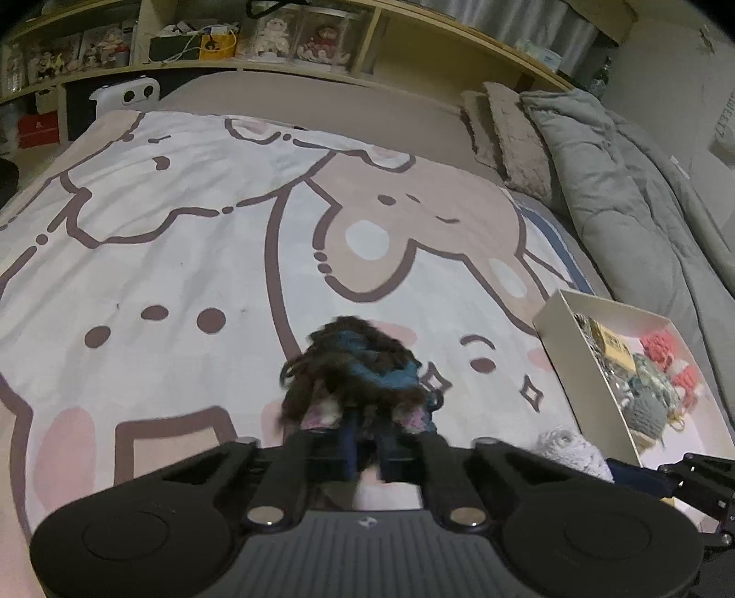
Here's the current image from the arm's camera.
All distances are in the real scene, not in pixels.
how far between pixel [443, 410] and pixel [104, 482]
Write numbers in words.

Twenty-two centimetres

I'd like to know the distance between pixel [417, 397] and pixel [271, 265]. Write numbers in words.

Eighteen centimetres

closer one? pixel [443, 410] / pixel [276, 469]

Pixel [276, 469]

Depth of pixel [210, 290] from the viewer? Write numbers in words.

Twenty-three centimetres

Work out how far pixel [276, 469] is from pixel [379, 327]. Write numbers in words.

Nineteen centimetres

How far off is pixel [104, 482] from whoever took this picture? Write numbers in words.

Twelve centimetres

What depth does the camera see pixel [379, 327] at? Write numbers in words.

Twenty-six centimetres

